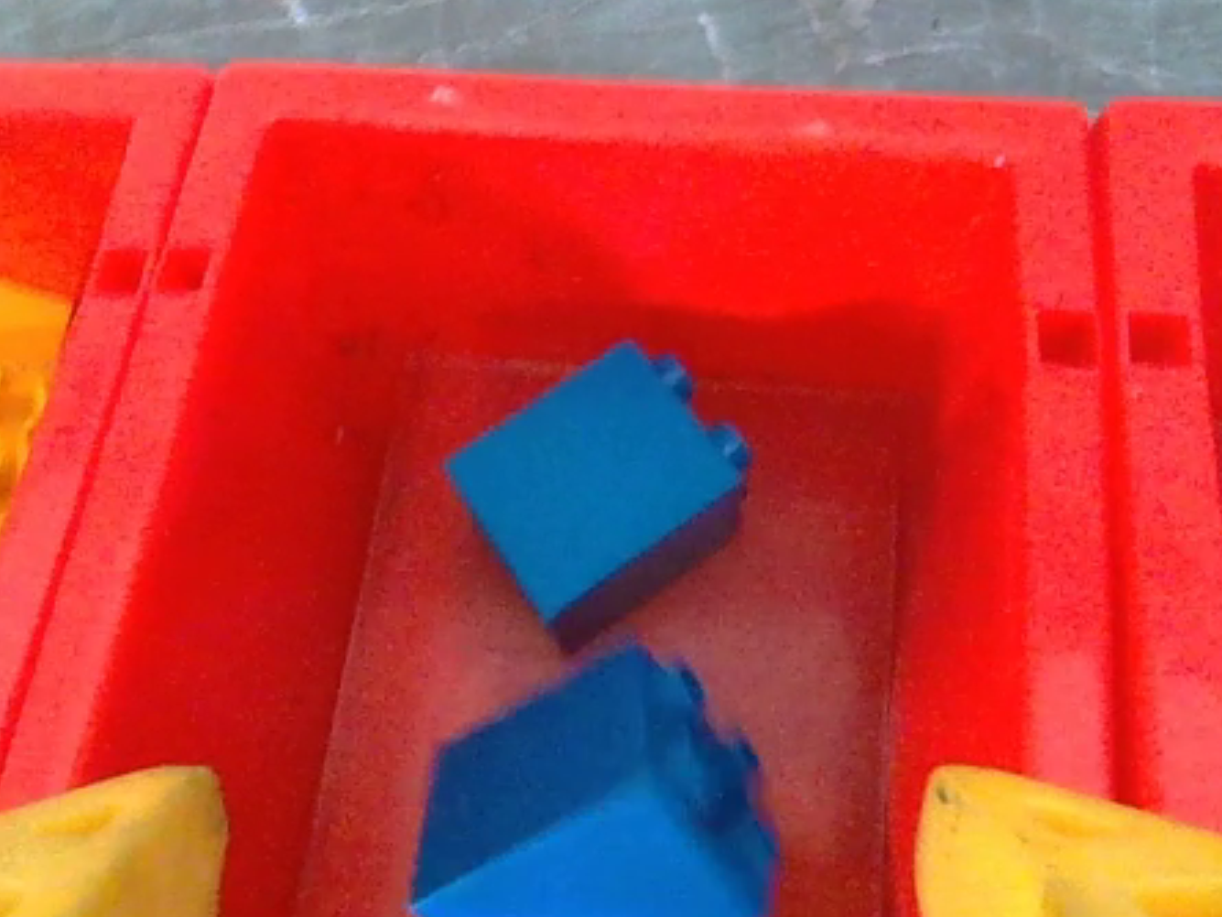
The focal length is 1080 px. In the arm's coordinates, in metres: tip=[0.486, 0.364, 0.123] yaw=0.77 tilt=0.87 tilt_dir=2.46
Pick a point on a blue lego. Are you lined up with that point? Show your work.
Blue lego: pixel (594, 871)
Where the gripper would land if lowered straight down: (627, 838)
Offset right in the picture: about -0.005 m
Offset up in the picture: about -0.004 m
Picture right, in the arm's axes = (cos(yaw), sin(yaw)) = (cos(0.77), sin(0.77)) = (0.718, 0.696)
Picture up, in the arm's axes = (-sin(yaw), cos(yaw)) = (-0.696, 0.718)
Move = offset right * picture right + offset up * picture up = -0.005 * (0.718, 0.696) + (-0.004) * (-0.696, 0.718) = (-0.001, -0.006) m
Goal = tip + move = (0.486, 0.364) + (-0.001, -0.006) = (0.485, 0.358) m
Distance to move = sqrt((-0.001)^2 + (-0.006)^2) = 0.006 m
Lined up (within 0.02 m)? 0.006 < 0.02, so yes
